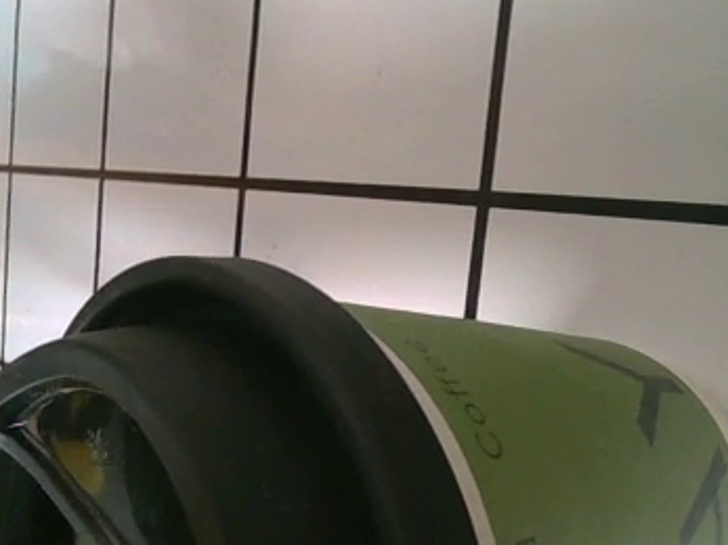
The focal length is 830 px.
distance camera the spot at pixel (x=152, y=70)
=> 12.5 in.
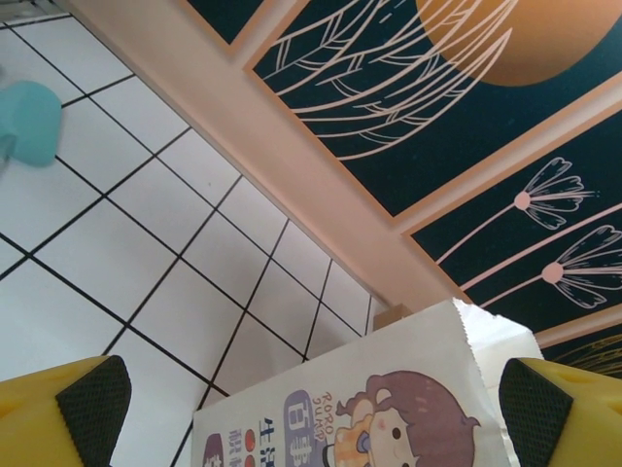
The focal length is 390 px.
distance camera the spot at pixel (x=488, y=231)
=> 23.4 in.
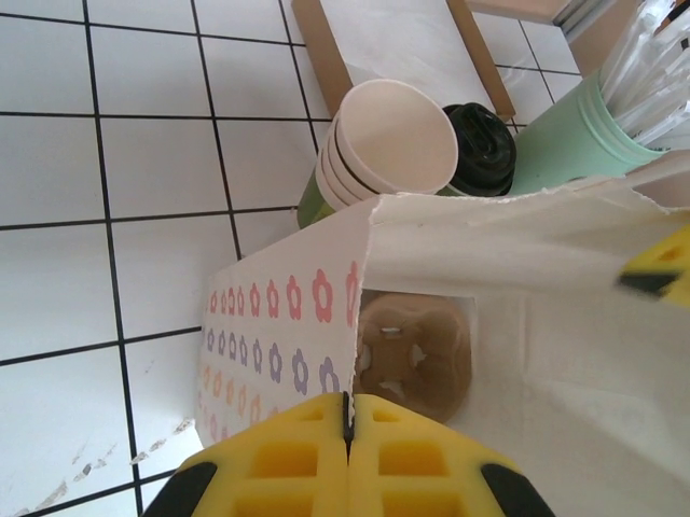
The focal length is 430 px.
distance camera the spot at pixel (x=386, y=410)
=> 3.2 in.
